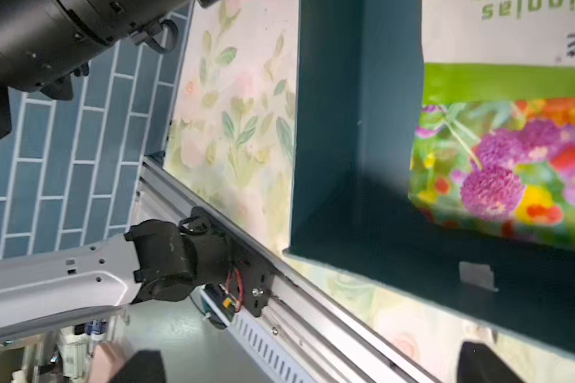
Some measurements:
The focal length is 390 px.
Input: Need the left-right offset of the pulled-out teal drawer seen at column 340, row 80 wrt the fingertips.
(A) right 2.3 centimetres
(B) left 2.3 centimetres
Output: (A)
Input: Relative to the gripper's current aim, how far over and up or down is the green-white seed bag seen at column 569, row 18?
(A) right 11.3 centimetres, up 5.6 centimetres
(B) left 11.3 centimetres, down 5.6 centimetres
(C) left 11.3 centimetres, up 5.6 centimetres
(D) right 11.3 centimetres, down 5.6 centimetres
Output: (A)
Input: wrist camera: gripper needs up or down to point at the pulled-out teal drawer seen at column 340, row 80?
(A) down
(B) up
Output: (B)
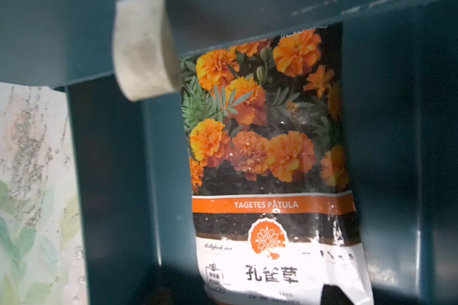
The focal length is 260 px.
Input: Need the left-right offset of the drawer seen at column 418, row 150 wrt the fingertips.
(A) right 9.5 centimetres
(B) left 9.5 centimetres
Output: (A)
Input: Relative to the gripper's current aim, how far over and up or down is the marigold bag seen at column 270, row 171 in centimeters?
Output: Right 1.8 centimetres, up 0.7 centimetres
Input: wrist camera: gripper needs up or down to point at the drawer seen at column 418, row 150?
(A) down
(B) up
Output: (B)
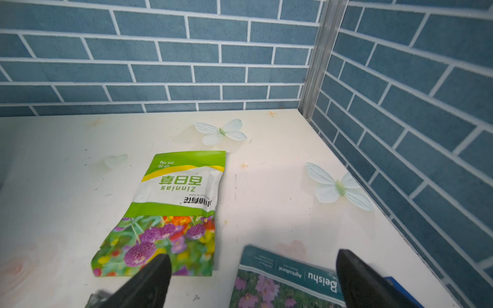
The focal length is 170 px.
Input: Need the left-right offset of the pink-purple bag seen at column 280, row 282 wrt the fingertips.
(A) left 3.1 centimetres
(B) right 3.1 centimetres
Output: (B)
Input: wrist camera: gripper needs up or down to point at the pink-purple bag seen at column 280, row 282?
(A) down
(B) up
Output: (A)
